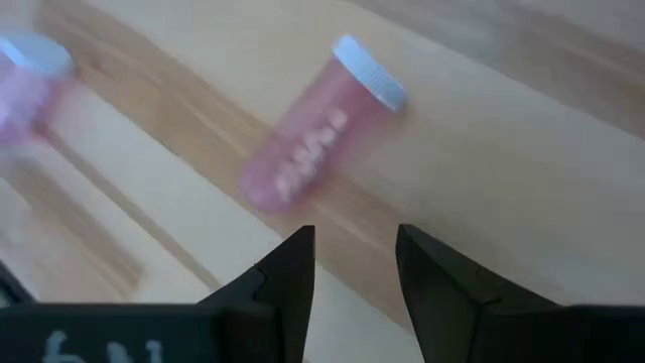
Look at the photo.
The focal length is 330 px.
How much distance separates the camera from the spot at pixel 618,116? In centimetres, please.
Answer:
9.1 centimetres.
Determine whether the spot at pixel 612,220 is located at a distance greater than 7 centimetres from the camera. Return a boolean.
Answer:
True
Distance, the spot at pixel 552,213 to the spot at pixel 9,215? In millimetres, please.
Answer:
290 millimetres.
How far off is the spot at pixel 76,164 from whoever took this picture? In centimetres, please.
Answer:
17.8 centimetres.
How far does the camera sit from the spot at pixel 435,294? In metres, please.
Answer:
0.076 metres.
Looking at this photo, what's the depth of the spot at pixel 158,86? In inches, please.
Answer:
5.9 inches.
